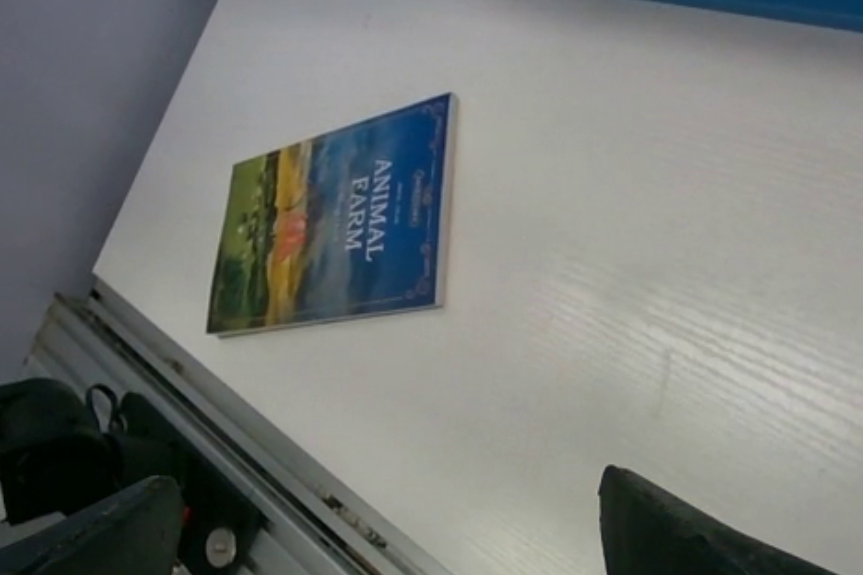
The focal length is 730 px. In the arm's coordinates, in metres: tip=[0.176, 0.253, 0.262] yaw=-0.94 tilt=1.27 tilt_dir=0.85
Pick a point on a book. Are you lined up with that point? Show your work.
Book: at (332, 234)
Spot straight below the gripper: (701, 568)
Gap right in the image ≈ -0.204 m
Gap up in the image ≈ 0.231 m
Image right, in the arm's axes = (cos(yaw), sin(yaw)) = (cos(-0.94), sin(-0.94)) = (0.590, -0.808)
Image up, in the arm's axes = (-sin(yaw), cos(yaw)) = (0.808, 0.590)
Move = gap right * image right + gap up * image up = -0.204 * (0.590, -0.808) + 0.231 * (0.808, 0.590) = (0.066, 0.301) m
Target = tip + move = (0.176, 0.253) + (0.066, 0.301) = (0.242, 0.554) m
Distance to move = sqrt(0.066^2 + 0.301^2) = 0.308 m
Lined up (within 0.02 m)? 0.308 >= 0.02, so no
